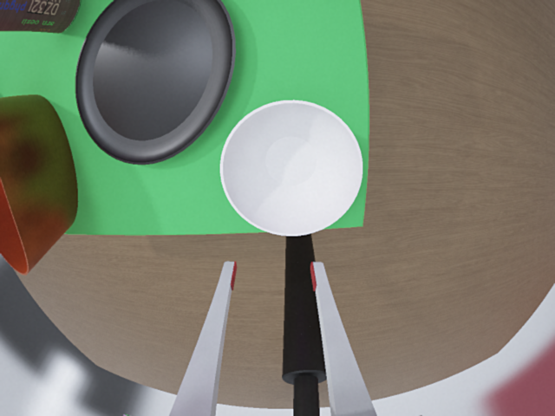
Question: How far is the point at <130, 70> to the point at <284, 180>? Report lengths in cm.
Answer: 16.7

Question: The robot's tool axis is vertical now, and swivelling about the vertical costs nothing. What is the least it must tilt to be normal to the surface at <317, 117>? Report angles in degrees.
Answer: 55

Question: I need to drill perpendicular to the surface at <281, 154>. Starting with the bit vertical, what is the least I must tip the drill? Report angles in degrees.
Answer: 0

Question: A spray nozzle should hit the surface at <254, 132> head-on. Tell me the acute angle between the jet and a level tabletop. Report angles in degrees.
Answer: 42

